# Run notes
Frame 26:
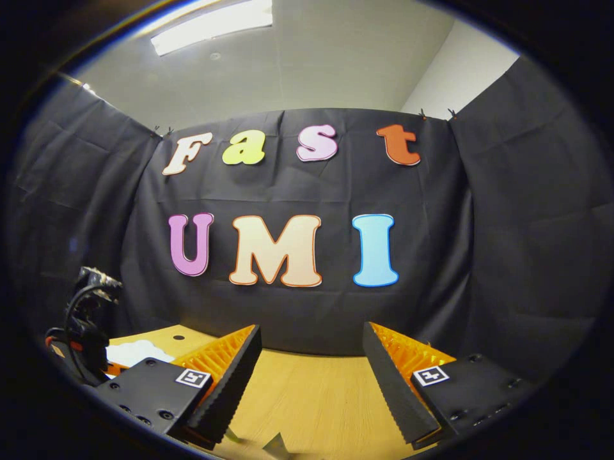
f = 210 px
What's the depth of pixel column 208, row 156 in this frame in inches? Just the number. 37.2
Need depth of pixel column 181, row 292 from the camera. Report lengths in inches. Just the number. 30.7
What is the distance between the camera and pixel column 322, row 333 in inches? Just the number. 27.4
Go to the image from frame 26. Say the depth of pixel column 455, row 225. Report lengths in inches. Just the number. 28.1
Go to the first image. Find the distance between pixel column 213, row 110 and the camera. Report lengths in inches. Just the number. 79.7
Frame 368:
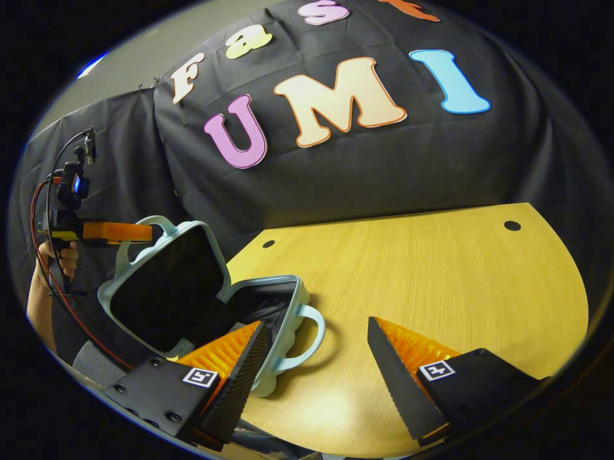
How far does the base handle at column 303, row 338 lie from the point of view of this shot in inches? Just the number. 14.5
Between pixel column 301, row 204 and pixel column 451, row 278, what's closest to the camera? pixel column 451, row 278
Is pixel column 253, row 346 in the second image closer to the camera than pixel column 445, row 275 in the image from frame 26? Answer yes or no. Yes
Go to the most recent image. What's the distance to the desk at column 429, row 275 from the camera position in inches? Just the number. 15.6
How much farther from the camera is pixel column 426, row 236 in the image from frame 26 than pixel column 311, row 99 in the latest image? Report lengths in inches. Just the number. 6.6
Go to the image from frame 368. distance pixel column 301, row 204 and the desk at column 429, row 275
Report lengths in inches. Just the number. 21.0
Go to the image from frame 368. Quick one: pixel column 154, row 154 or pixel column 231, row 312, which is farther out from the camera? pixel column 154, row 154
